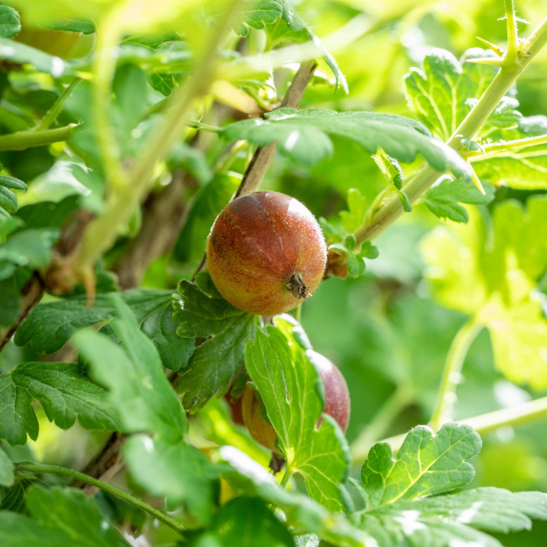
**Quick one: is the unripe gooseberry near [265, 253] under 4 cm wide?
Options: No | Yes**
Yes

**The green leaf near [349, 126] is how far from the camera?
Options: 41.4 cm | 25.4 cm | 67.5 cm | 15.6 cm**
15.6 cm

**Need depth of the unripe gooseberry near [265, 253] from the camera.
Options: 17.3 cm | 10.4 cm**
17.3 cm

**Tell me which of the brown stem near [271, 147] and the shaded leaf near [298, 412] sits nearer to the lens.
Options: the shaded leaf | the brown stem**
the shaded leaf

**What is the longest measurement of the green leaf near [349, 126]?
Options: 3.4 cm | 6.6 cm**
3.4 cm

